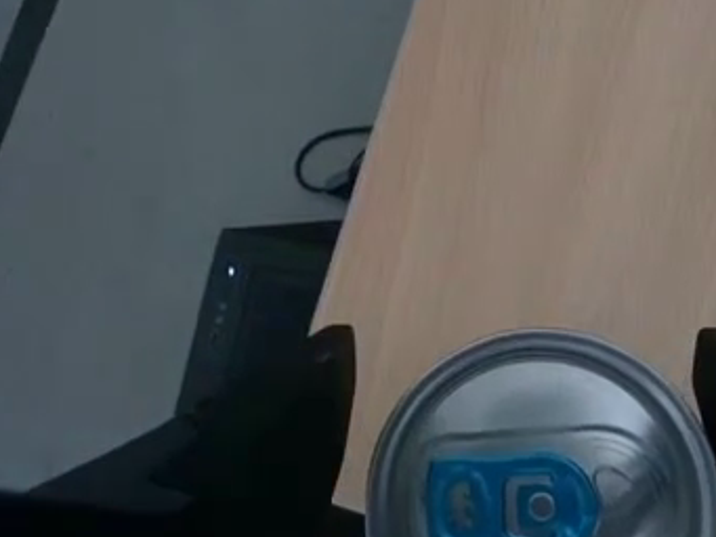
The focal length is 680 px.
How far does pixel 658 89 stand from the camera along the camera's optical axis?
0.23 metres

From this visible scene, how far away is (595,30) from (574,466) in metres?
0.20

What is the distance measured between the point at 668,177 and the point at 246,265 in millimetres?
602

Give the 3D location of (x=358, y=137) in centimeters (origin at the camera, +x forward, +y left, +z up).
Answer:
(130.6, -0.4, 25.1)

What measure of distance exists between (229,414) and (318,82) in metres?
1.32

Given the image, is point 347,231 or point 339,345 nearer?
point 339,345

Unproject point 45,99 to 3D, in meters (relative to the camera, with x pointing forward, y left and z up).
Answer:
(1.471, 0.620, 0.343)

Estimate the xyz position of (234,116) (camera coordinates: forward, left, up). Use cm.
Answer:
(137.0, 23.5, 29.8)

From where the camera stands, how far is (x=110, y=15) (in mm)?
1467

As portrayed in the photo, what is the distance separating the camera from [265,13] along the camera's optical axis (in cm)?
138.7

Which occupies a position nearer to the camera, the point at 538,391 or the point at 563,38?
the point at 538,391

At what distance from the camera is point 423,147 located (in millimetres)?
244

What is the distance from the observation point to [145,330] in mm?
1348

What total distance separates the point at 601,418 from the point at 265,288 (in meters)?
0.70

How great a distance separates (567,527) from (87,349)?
1.40 metres

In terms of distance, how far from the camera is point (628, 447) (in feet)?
0.27

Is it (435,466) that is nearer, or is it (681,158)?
(435,466)

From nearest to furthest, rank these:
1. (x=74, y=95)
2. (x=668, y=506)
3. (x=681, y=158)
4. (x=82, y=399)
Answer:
(x=668, y=506) → (x=681, y=158) → (x=82, y=399) → (x=74, y=95)

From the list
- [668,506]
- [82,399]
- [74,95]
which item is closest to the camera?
[668,506]

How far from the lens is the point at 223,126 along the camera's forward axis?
1371 mm

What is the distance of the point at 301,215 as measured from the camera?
4.288 feet

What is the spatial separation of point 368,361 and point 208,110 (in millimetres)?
1231

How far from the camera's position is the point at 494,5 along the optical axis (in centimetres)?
24.5
